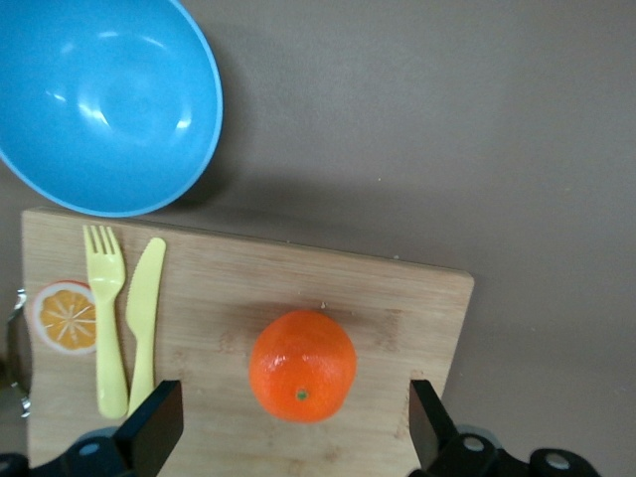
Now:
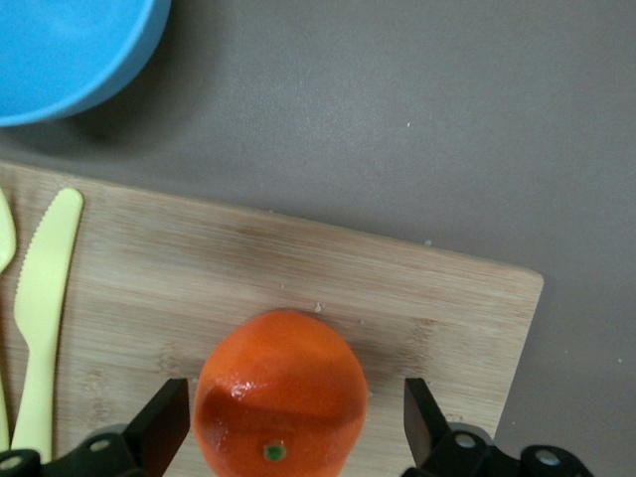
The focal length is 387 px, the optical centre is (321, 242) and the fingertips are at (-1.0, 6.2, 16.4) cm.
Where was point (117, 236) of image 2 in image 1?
[189, 265]
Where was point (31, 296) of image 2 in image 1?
[136, 307]
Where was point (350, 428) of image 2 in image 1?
[346, 381]
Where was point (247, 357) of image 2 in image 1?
[282, 341]
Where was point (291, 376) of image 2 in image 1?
[310, 352]
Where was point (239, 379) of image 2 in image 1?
[278, 354]
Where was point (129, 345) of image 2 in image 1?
[200, 335]
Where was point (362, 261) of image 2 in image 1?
[350, 274]
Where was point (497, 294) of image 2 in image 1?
[442, 291]
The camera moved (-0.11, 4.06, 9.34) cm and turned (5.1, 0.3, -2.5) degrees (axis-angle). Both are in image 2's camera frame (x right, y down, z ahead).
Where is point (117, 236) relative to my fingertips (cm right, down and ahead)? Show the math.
Same point in image 1: (189, 265)
Lens distortion: small
Without the rotation = (189, 265) rotated by (-5.1, -0.3, 2.5) degrees = (184, 294)
Shift in x = 184 - 117 = 67 px
Pixels from centre = 184 - 321 = -137 px
Depth = (focal length * move right - pixels from centre * move ahead) / shift = (387 * (-0.11) - (-137) * 9.34) / 67 = (-42.57 - (-1279.58)) / 67 = 1237.01 / 67 = 18.5 cm
Right of the camera = (x - centre x) * depth / focal length = (117 - 321) * 18.5 / 387 = -9.8 cm
Down from the camera = (y - centre y) * depth / focal length = (236 - 242) * 18.5 / 387 = -0.3 cm
From the fingertips = (right, down, depth) - fingertips = (-9.8, -0.3, 18.5) - (-1.0, 6.2, 16.4) = (-8.8, -6.5, 2.1) cm
Between the fingers? no
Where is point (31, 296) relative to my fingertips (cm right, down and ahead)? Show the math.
Same point in image 1: (136, 307)
Lens distortion: small
Without the rotation = (136, 307) rotated by (-5.1, -0.3, 2.5) degrees = (127, 335)
Shift in x = 127 - 31 = 96 px
Pixels from centre = 127 - 321 = -194 px
Depth = (focal length * move right - pixels from centre * move ahead) / shift = (387 * (-0.11) - (-194) * 9.34) / 96 = (-42.57 - (-1811.96)) / 96 = 1769.39 / 96 = 18.4 cm
Right of the camera ≈ -14.0 cm
Down from the camera ≈ 2.6 cm
From the fingertips = (right, down, depth) - fingertips = (-14.0, 2.6, 18.4) - (-1.0, 6.2, 16.4) = (-13.0, -3.6, 2.0) cm
Between the fingers? no
